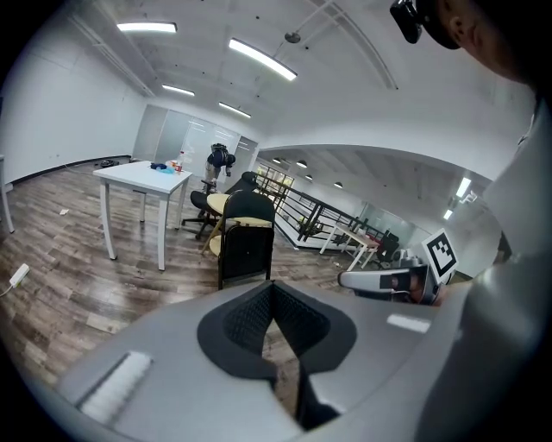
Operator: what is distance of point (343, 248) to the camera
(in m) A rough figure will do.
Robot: 3.35m
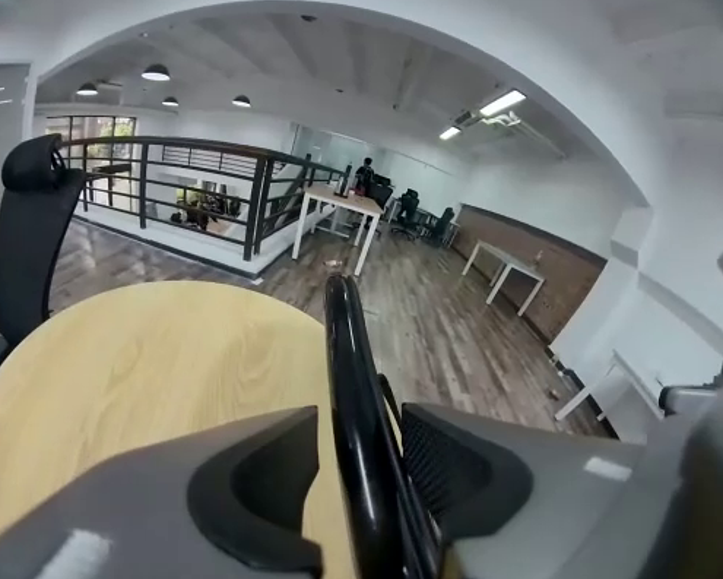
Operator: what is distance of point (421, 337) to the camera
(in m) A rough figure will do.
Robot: 1.80m
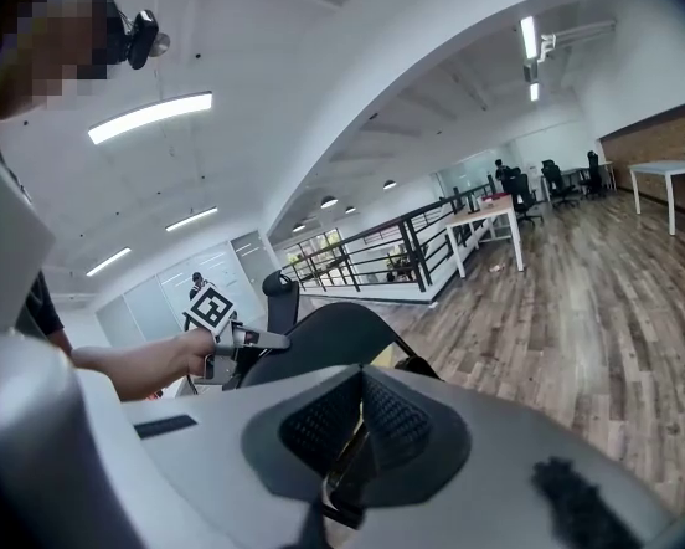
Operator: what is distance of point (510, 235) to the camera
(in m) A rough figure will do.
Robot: 2.41m
